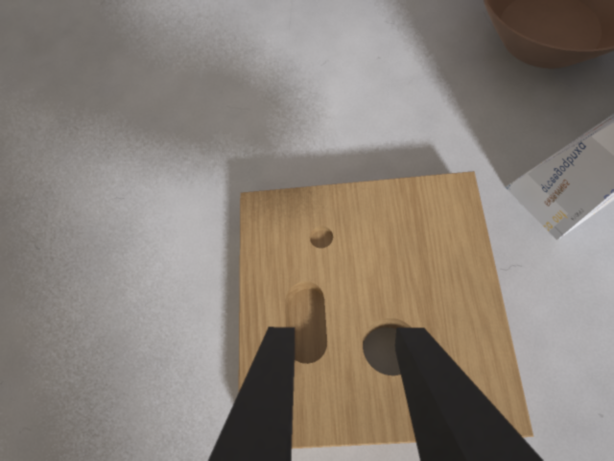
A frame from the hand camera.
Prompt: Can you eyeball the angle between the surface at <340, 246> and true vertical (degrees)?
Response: Approx. 90°

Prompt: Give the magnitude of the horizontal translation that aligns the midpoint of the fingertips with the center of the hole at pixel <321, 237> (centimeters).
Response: Approx. 4.8cm

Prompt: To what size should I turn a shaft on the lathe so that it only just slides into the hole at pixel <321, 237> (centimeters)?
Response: Approx. 1.0cm

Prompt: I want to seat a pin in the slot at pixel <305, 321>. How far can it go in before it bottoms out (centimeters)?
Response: Approx. 1.1cm

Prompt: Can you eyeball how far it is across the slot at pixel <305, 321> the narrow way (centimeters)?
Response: Approx. 1.5cm

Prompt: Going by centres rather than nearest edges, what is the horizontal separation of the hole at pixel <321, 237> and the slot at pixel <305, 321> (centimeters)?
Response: Approx. 3.4cm

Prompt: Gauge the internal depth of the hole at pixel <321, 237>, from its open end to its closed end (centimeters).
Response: Approx. 0.4cm

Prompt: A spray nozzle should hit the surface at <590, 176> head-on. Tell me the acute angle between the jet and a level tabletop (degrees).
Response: Approx. 0°

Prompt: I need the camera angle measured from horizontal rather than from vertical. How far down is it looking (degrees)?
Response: Approx. 67°

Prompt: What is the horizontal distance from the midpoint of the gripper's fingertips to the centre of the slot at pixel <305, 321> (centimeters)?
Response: Approx. 2.1cm

